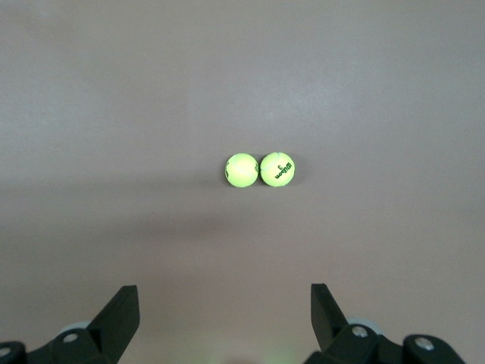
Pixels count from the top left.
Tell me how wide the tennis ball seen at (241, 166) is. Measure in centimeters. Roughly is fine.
7

